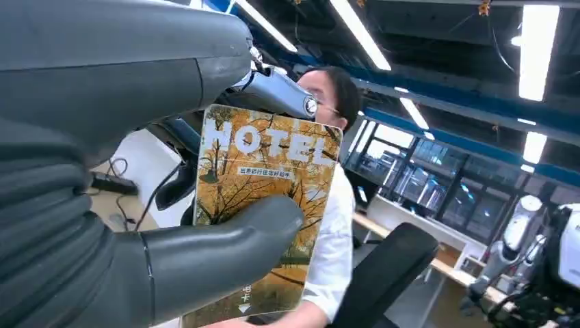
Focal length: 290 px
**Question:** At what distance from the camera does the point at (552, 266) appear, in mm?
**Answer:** 1466

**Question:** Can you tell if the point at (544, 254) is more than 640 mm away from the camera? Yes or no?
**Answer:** Yes.

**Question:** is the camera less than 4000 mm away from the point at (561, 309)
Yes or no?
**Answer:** Yes.

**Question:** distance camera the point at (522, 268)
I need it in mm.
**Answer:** 1589

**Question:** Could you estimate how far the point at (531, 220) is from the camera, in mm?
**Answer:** 1549

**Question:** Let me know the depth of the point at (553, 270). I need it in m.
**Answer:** 1.460

